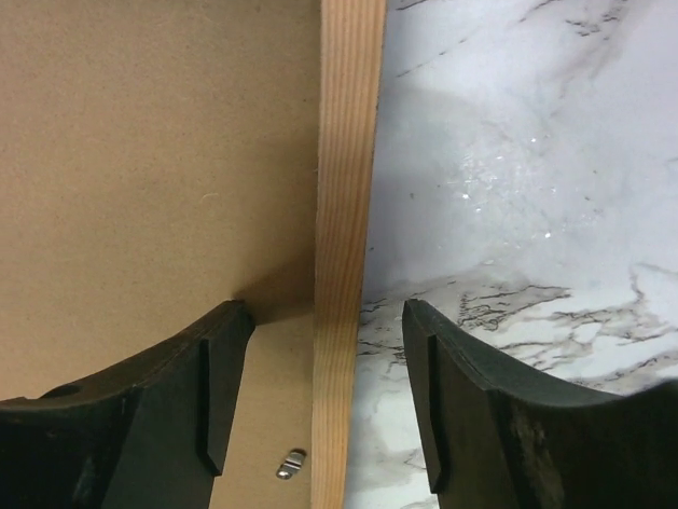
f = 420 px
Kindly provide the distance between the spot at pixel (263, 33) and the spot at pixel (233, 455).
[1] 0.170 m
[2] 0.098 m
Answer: [1]
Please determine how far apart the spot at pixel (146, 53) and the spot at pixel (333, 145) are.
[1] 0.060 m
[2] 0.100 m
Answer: [1]
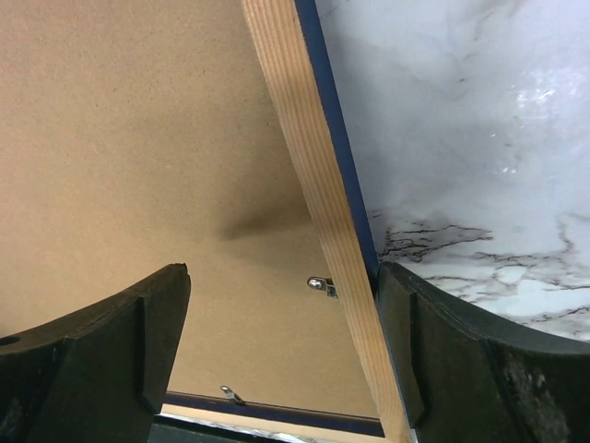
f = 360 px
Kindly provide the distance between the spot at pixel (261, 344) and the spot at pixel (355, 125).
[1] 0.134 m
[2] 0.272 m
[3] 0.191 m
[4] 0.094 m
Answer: [1]
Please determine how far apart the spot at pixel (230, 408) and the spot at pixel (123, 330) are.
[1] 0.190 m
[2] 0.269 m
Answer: [1]
